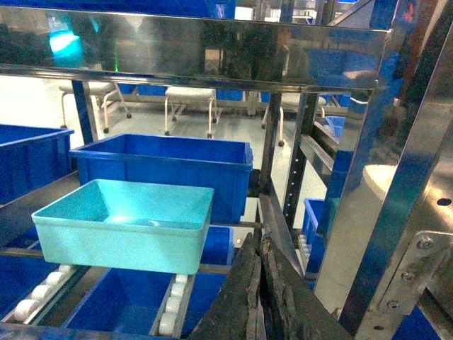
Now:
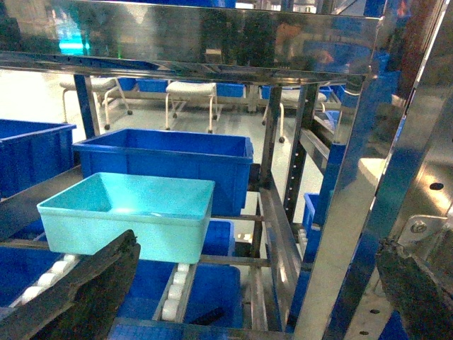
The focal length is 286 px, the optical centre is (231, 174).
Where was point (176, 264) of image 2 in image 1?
[174, 275]
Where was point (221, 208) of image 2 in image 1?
[221, 215]
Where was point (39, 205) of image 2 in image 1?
[33, 215]
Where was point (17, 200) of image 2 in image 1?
[12, 208]
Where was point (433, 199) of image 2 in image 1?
[440, 214]
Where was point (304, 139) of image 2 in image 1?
[303, 144]
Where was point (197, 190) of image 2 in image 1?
[196, 197]
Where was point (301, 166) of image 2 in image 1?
[301, 172]
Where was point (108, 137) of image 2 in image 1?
[106, 142]
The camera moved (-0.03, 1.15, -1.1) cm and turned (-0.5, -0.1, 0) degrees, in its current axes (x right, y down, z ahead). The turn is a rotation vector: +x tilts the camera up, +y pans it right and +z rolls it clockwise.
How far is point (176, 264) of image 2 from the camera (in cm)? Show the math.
Match in image 1: (174, 275)
Lens distortion: small
With the camera's turn undone = (174, 275) rotated by (0.5, 0.1, 0) degrees = (175, 272)
Shift in y = 272 - 264 = 8 px, too small to triangulate
Depth by eye ≈ 58.3 cm
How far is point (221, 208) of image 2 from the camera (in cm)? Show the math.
Match in image 1: (221, 215)
Lens distortion: small
With the camera's turn undone = (221, 215) rotated by (0.5, 0.1, 0) degrees = (222, 212)
Shift in y = 212 - 208 = 4 px, too small to triangulate
Depth by eye ≈ 79.7 cm
